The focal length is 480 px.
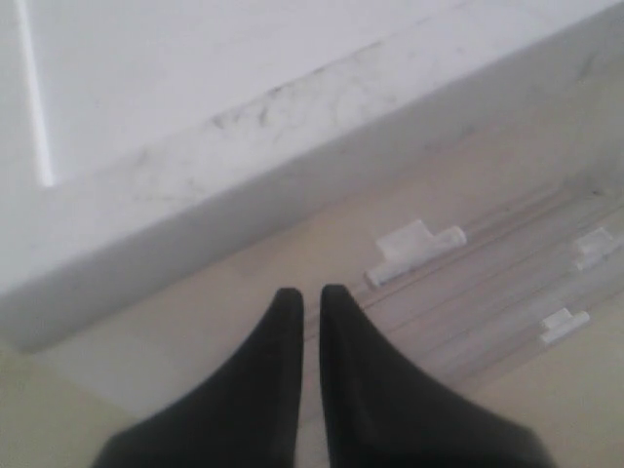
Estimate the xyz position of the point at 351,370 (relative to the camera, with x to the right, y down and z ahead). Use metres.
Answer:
(0.007, 0.027, 0.081)

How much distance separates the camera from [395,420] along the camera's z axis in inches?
2.46

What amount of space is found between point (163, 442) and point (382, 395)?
0.03 m

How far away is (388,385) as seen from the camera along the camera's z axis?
0.07 meters

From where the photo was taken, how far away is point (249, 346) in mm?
88

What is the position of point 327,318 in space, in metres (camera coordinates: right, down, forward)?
(0.003, 0.022, 0.101)

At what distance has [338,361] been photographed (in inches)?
3.18

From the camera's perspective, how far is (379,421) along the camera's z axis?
6.4cm

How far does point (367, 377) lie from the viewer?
7.7 cm

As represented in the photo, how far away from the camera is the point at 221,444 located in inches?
2.03

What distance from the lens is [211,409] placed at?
65mm

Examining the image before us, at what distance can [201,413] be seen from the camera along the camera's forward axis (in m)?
0.06

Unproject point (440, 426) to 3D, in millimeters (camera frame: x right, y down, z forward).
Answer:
(16, 27, 61)
